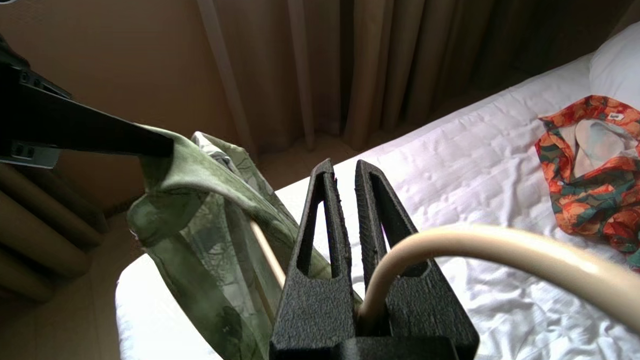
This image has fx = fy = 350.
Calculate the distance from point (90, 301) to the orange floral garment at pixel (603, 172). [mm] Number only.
1632
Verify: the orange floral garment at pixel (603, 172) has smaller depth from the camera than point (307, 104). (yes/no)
yes
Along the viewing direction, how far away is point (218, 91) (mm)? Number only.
1539
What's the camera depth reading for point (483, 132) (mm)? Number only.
914
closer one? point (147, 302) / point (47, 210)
point (147, 302)
